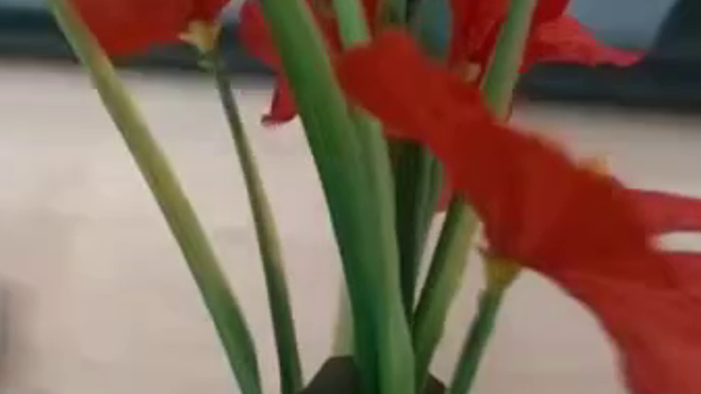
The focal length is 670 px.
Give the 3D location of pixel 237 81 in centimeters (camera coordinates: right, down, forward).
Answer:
(-4.7, -4.6, 27.9)

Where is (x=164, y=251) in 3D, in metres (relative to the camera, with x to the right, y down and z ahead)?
(-0.074, 0.022, 0.263)

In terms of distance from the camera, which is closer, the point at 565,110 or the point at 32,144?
the point at 565,110

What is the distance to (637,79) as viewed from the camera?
0.823ft

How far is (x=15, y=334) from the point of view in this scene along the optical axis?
261 millimetres

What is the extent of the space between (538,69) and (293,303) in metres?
0.125

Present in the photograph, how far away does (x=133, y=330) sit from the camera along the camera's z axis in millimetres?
255

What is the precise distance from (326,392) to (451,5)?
2.25 inches

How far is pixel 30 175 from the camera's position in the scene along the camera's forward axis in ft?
0.916

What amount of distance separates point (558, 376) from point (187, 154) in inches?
6.50

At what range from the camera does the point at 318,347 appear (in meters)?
0.246

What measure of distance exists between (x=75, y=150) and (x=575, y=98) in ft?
0.657

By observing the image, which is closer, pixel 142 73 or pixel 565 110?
pixel 565 110

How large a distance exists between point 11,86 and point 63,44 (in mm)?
33

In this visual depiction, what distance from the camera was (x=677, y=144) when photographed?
0.251 m

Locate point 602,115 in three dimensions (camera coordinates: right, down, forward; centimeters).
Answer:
(9.3, -3.0, 25.7)

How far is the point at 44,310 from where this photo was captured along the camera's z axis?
10.32 inches

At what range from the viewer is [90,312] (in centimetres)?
26.0

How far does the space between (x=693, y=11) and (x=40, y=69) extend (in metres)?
0.264

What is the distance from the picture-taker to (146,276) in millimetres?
261
